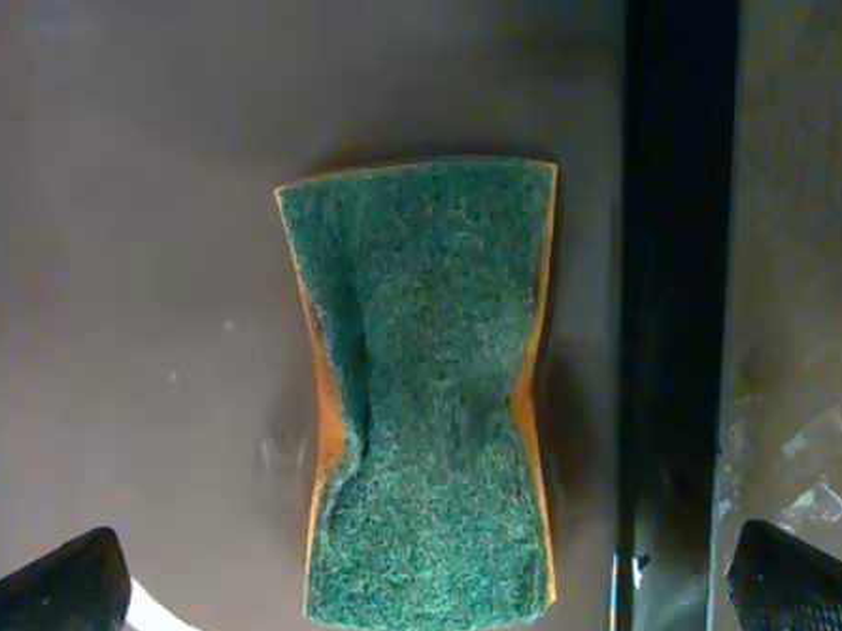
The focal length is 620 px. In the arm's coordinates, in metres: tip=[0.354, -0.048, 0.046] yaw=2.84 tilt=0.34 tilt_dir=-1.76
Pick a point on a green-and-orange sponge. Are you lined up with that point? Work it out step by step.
Green-and-orange sponge: at (433, 399)
Going straight down, the gripper lands at: (435, 491)
Gap right in the image ≈ -0.001 m
Gap up in the image ≈ 0.019 m
Image right, in the arm's axes = (cos(yaw), sin(yaw)) = (cos(2.84), sin(2.84)) = (-0.955, 0.297)
Image up, in the arm's axes = (-sin(yaw), cos(yaw)) = (-0.297, -0.955)
Move = gap right × image right + gap up × image up = -0.001 × (-0.955, 0.297) + 0.019 × (-0.297, -0.955) = (-0.005, -0.018) m
Target = tip + move = (0.354, -0.048) + (-0.005, -0.018) = (0.349, -0.066) m
Distance to move = √((-0.005)² + (-0.018)²) = 0.019 m
Lined up (within 0.02 m)? 0.019 < 0.02, so yes
